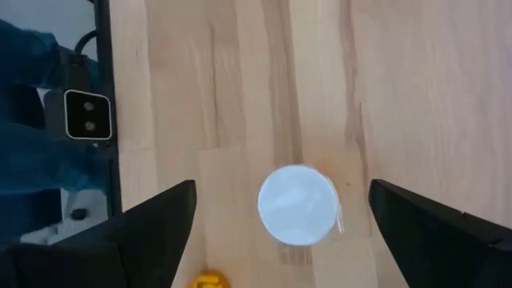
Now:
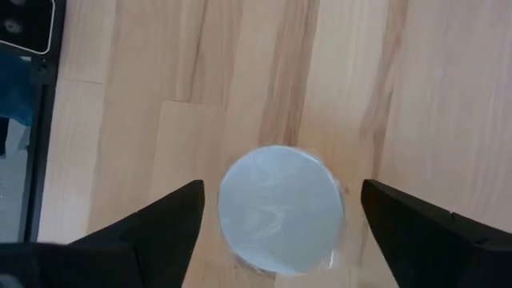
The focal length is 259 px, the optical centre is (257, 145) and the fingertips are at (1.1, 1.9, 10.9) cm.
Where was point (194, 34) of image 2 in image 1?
[210, 96]
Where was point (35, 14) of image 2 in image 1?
[100, 112]
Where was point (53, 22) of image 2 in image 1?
[110, 114]
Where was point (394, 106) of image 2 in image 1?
[365, 114]
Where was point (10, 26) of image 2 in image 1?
[88, 125]
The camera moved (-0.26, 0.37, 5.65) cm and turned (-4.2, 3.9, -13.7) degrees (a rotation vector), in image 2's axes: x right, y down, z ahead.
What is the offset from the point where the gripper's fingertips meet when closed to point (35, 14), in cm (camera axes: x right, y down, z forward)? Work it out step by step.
Match in image 1: (100, 112)
Lens distortion: small
Corrected for the turn = (100, 112) rotated by (4.2, -3.9, 13.7) degrees = (87, 50)
Disparity in x = 87 - 35 = 52 px
Pixels from centre = 87 - 257 = -170 px
Depth = (focal length * move right - pixels from centre * move ahead) / disparity = (259 * (-0.26) - (-170) * 5.65) / 52 = (-67.34 - (-960.5)) / 52 = 893.16 / 52 = 17.2 cm
Right of the camera ~ -14.9 cm
Down from the camera ~ -8.8 cm
From the fingertips = (right, down, depth) - fingertips = (-14.9, -8.8, 17.2) - (1.1, 1.9, 10.9) = (-16.0, -10.7, 6.3) cm
Would closing now pinch that exact spot? no
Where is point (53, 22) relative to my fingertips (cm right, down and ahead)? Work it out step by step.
Match in image 1: (110, 114)
Lens distortion: small
Corrected for the turn = (110, 114) rotated by (4.2, -3.9, 13.7) degrees = (98, 55)
Disparity in x = 98 - 53 = 45 px
Pixels from centre = 98 - 257 = -159 px
Depth = (focal length * move right - pixels from centre * move ahead) / disparity = (259 * (-0.26) - (-159) * 5.65) / 45 = (-67.34 - (-898.35)) / 45 = 831.01 / 45 = 18.5 cm
Right of the camera ~ -14.7 cm
Down from the camera ~ -8.9 cm
From the fingertips = (right, down, depth) - fingertips = (-14.7, -8.9, 18.5) - (1.1, 1.9, 10.9) = (-15.8, -10.8, 7.6) cm
Would closing now pinch that exact spot? no
